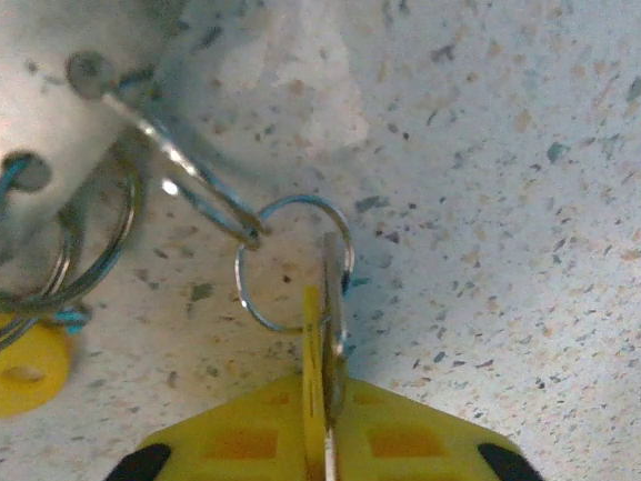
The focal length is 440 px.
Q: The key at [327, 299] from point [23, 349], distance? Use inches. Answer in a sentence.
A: The key at [327, 299] and point [23, 349] sit about 1.9 inches from each other.
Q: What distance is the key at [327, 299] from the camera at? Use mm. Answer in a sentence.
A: The z-distance from the camera to the key at [327, 299] is 78 millimetres.
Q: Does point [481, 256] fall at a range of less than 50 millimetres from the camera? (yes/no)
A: No.
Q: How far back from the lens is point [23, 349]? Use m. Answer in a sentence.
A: Point [23, 349] sits 0.065 metres from the camera.
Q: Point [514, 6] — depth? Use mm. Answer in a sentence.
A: The distance between the lens and point [514, 6] is 61 millimetres.
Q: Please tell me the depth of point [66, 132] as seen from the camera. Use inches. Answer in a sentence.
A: From the lens, point [66, 132] is about 2.1 inches away.
